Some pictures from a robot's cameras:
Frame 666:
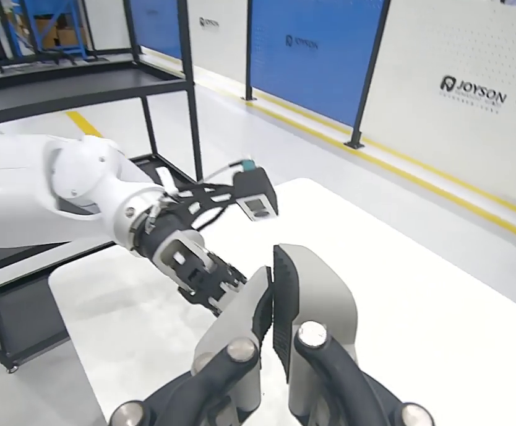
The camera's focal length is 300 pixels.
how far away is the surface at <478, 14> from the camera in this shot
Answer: 134 centimeters
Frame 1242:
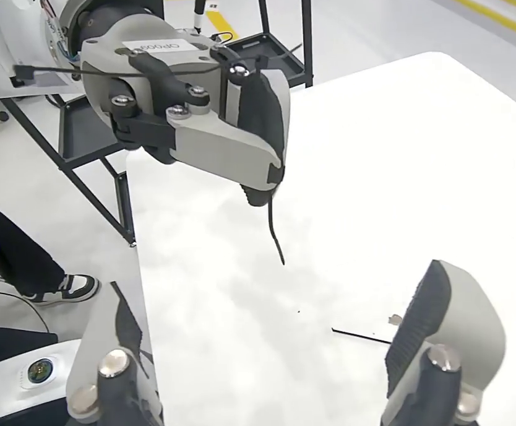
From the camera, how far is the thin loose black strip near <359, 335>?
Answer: 27 centimeters
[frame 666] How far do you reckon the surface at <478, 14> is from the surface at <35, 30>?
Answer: 275 centimeters
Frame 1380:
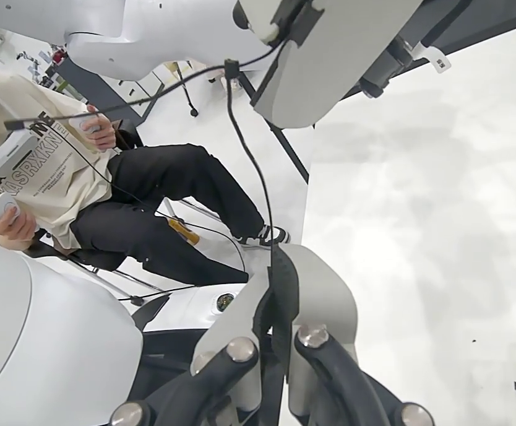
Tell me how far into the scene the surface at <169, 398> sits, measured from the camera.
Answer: 7 centimeters
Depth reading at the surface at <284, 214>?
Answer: 109 centimeters
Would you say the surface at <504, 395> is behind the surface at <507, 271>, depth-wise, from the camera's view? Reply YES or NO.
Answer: NO
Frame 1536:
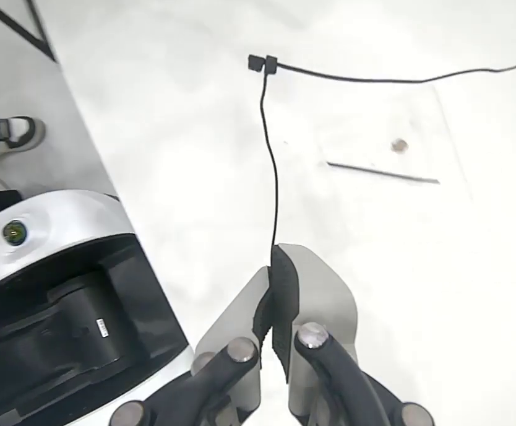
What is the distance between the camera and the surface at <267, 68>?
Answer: 27 centimeters
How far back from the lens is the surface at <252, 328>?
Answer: 9 centimeters
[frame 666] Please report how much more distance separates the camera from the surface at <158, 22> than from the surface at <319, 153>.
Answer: 69 centimeters
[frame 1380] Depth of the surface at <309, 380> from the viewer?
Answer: 7 centimeters
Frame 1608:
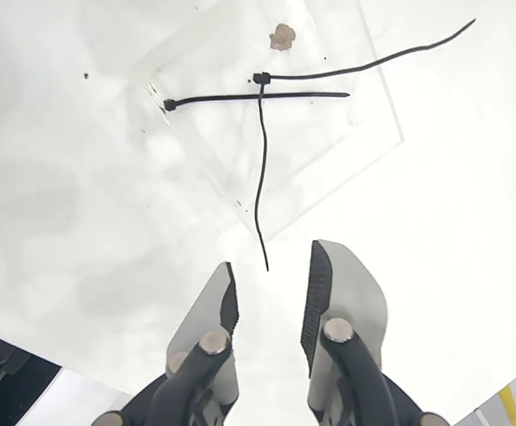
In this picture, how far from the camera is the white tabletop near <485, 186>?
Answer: 25 centimeters
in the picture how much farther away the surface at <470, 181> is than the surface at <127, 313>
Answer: 4 centimeters
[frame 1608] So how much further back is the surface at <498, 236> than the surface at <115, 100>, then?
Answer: 11 centimeters
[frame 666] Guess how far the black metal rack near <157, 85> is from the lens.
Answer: 77 centimeters
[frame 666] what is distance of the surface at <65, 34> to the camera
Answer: 238 centimeters
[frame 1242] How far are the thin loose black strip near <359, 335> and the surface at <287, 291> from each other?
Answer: 9 centimeters
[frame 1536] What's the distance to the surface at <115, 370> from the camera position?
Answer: 57 centimeters
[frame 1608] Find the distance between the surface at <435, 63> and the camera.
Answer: 20 centimeters
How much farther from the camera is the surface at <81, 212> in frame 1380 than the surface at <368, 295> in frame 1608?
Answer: 70 centimeters
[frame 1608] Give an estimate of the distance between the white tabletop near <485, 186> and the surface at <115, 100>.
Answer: 28 centimeters
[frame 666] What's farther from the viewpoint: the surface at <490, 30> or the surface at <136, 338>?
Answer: the surface at <490, 30>
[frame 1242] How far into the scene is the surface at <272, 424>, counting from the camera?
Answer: 24 centimeters
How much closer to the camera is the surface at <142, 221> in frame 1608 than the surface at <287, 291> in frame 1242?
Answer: 13 centimeters
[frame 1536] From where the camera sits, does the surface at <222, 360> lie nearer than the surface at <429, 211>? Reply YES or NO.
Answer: YES
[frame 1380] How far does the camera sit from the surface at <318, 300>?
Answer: 8 centimeters
